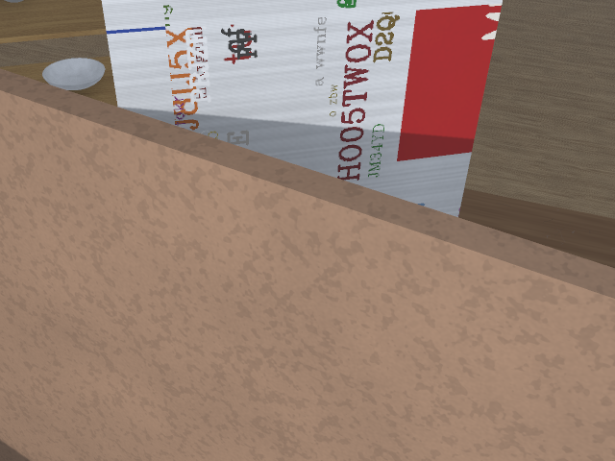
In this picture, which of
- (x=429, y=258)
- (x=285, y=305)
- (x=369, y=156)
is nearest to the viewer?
(x=429, y=258)

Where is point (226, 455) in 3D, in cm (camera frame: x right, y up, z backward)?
(-1.9, -5.1, -16.4)

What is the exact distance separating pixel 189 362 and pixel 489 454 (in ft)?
0.206

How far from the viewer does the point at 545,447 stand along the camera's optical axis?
0.371 feet

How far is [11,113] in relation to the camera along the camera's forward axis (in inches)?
5.17

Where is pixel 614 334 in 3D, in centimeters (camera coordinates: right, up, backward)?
(4.0, -1.4, -9.5)

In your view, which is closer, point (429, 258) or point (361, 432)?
point (429, 258)

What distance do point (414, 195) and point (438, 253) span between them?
0.056 m

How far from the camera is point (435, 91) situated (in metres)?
0.141

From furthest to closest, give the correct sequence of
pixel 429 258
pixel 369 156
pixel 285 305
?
pixel 369 156, pixel 285 305, pixel 429 258

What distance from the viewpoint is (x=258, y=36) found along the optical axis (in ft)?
0.408

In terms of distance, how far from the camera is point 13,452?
23.1 centimetres

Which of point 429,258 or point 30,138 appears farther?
point 30,138

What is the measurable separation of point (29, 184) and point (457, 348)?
0.088 meters

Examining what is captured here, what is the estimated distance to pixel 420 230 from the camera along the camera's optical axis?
10.1 centimetres

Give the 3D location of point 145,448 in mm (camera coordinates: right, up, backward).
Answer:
(-41, -55, -183)

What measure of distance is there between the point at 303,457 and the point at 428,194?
0.203ft

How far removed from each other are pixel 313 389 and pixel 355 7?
0.069 metres

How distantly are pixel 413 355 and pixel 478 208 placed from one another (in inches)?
11.23

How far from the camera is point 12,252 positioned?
0.160 m

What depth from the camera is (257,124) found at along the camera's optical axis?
0.135m

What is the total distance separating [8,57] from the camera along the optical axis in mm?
2161
